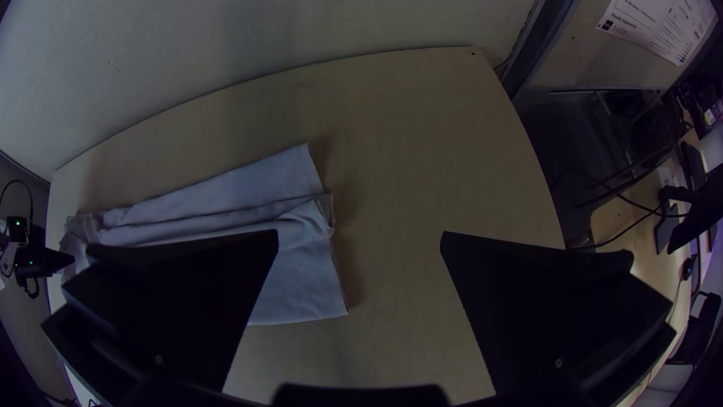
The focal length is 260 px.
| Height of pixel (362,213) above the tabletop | 0.0 centimetres |
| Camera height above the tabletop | 29.4 centimetres |
